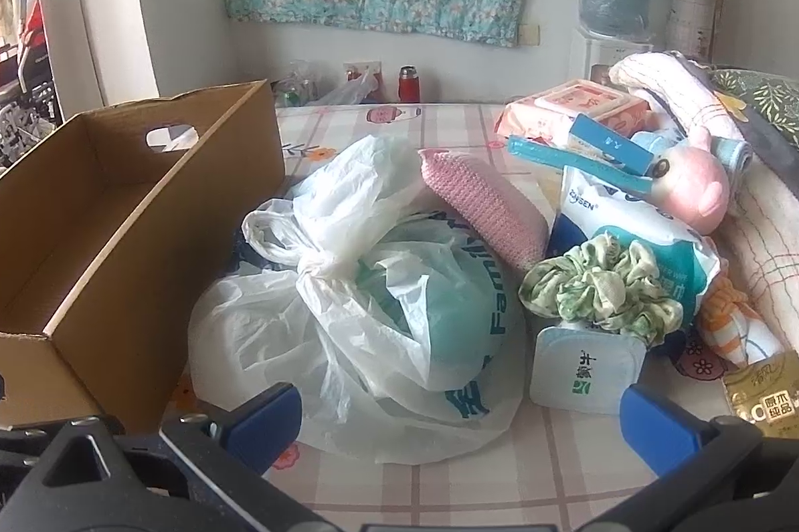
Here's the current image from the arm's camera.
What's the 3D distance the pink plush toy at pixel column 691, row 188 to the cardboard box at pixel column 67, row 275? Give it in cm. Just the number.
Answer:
64.2
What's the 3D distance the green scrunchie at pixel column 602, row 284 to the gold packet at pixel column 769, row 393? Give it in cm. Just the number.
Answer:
14.4
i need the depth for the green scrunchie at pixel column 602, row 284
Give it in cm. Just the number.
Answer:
28.1
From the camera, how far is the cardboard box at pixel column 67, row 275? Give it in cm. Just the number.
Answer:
44.4
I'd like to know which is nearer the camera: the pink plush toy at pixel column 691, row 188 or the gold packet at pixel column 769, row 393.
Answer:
gold packet
